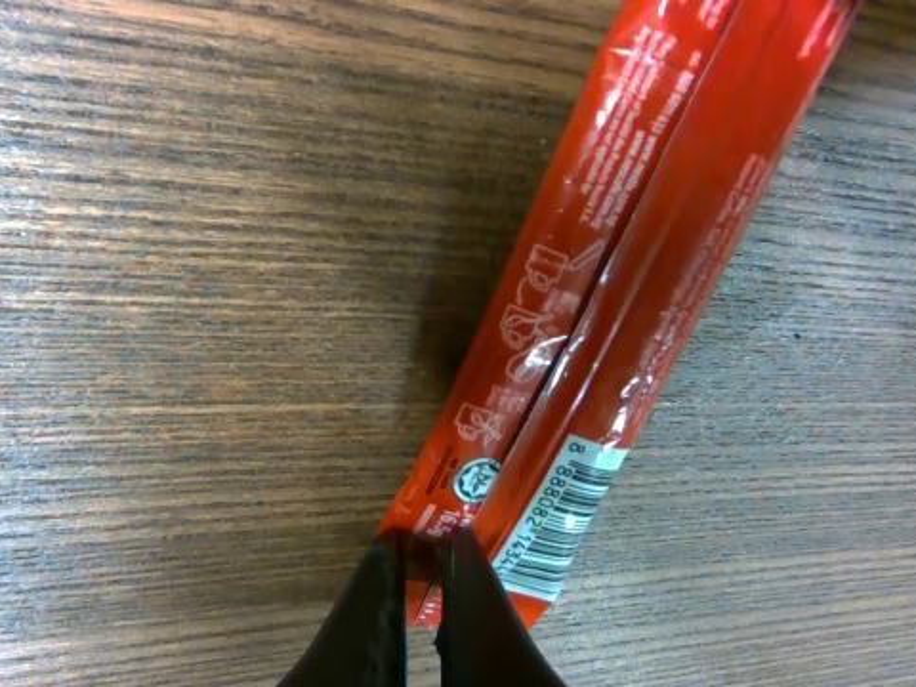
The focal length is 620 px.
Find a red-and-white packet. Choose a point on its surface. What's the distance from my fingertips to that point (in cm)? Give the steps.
Where the fingertips would meet: at (421, 564), depth ≈ 9.5 cm
Red-and-white packet: at (712, 65), depth ≈ 7.8 cm
Ahead = object depth - fingertip depth = 7.8 - 9.5 = -1.7 cm
Right of the fingertips ≈ 3.7 cm
Down from the fingertips ≈ -6.9 cm
Straight-line distance = sqrt(ahead^2 + right^2 + down^2) = sqrt((-1.7)^2 + 3.7^2 + (-6.9)^2) = 8.0 cm
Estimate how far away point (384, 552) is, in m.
0.083
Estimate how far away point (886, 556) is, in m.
0.134
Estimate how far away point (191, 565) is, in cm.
8.9
